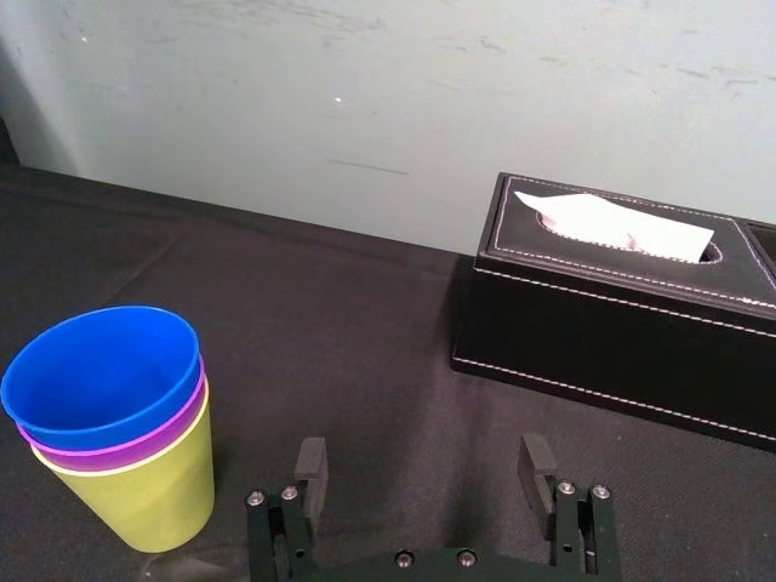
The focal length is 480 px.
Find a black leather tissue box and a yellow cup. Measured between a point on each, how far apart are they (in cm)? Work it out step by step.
Black leather tissue box: at (667, 340), depth ≈ 26.9 cm
Yellow cup: at (154, 500), depth ≈ 18.6 cm
Gap across the image ≈ 25.5 cm
Depth gap = 26.9 − 18.6 = 8.3 cm
Straight-line distance = √(gap across the image² + depth gap²) = √(25.5² + 8.3²) = 26.8 cm
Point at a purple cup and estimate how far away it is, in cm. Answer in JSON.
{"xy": [101, 460], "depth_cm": 16.0}
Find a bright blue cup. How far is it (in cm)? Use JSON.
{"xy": [109, 375], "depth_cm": 20.6}
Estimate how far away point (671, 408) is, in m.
0.297
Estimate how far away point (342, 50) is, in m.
0.616
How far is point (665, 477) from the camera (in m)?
0.275
